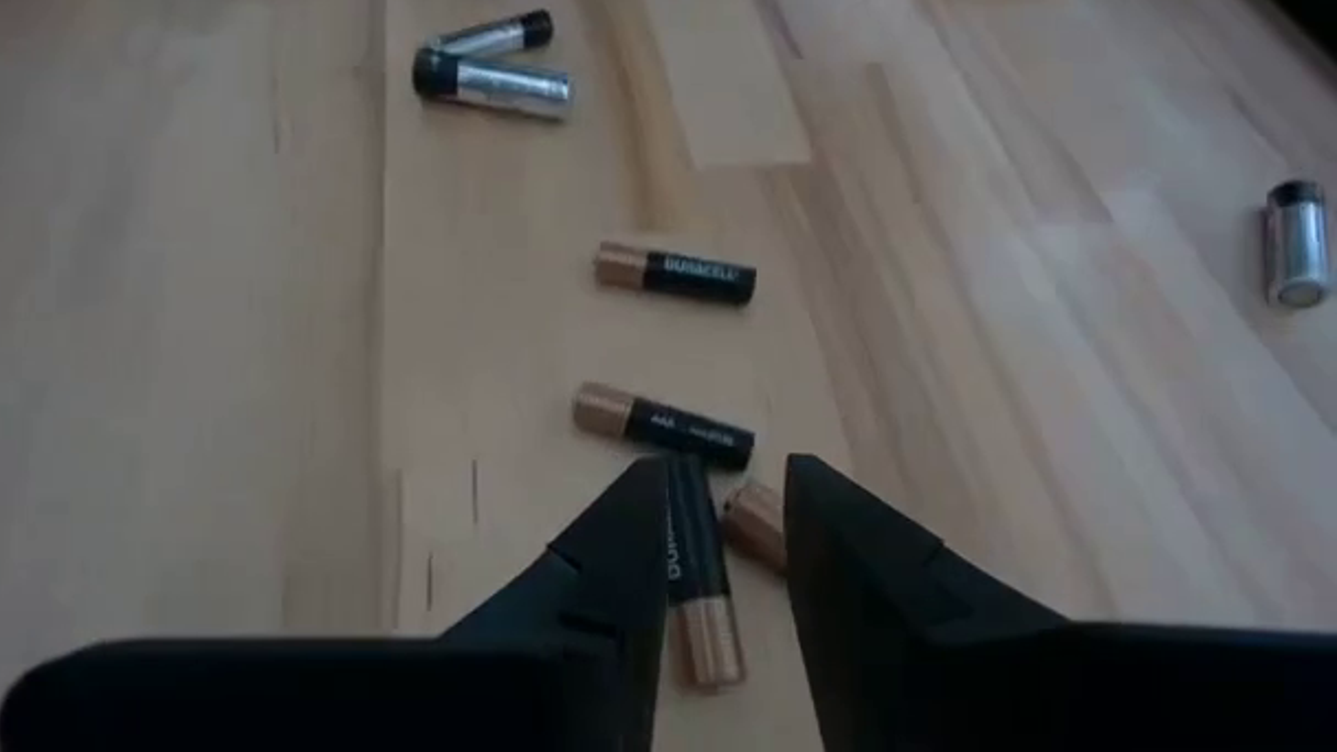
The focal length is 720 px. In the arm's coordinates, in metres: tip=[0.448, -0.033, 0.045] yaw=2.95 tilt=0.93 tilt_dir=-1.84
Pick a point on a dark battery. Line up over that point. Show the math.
Dark battery: pixel (700, 585)
Spot straight below the gripper: (660, 578)
Error right in the image ≈ 0.007 m
Error up in the image ≈ -0.005 m
Image right, in the arm's axes = (cos(yaw), sin(yaw)) = (cos(2.95), sin(2.95)) = (-0.982, 0.190)
Image up, in the arm's axes = (-sin(yaw), cos(yaw)) = (-0.190, -0.982)
Move = error right * image right + error up * image up = 0.007 * (-0.982, 0.190) + (-0.005) * (-0.190, -0.982) = (-0.006, 0.006) m
Goal = tip + move = (0.448, -0.033) + (-0.006, 0.006) = (0.442, -0.027) m
Length of the move = sqrt((-0.006)^2 + 0.006^2) = 0.008 m
Lined up before moving (within 0.02 m)? 0.008 < 0.02, so yes
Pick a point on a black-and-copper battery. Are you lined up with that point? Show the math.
Black-and-copper battery: pixel (616, 414)
Spot straight below the gripper: (660, 578)
Error right in the image ≈ -0.010 m
Error up in the image ≈ 0.035 m
Image right, in the arm's axes = (cos(yaw), sin(yaw)) = (cos(2.95), sin(2.95)) = (-0.982, 0.190)
Image up, in the arm's axes = (-sin(yaw), cos(yaw)) = (-0.190, -0.982)
Move = error right * image right + error up * image up = -0.010 * (-0.982, 0.190) + 0.035 * (-0.190, -0.982) = (0.003, -0.036) m
Goal = tip + move = (0.448, -0.033) + (0.003, -0.036) = (0.451, -0.069) m
Length of the move = sqrt(0.003^2 + (-0.036)^2) = 0.036 m
Lined up (within 0.02 m)? 0.036 >= 0.02, so no
